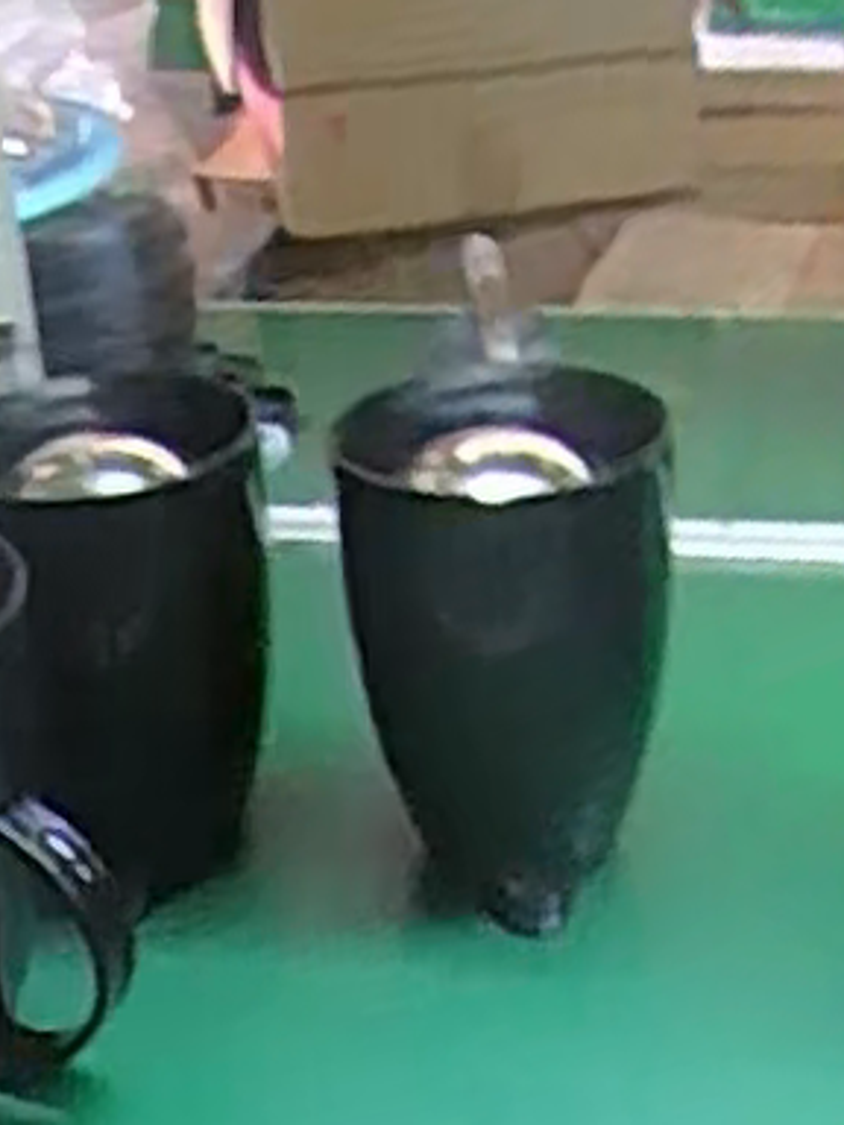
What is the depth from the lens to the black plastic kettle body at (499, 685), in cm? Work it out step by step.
Opposite edges: (488, 364), (543, 935)
Real size across the view ≈ 22.7 cm
Apparent size = √((543 - 488)² + (935 - 364)²) = 574 px
Focal length ≈ 2010 px
Distance = focal length × real size / apparent size = 2010 × 22.7 / 574 = 79.5 cm
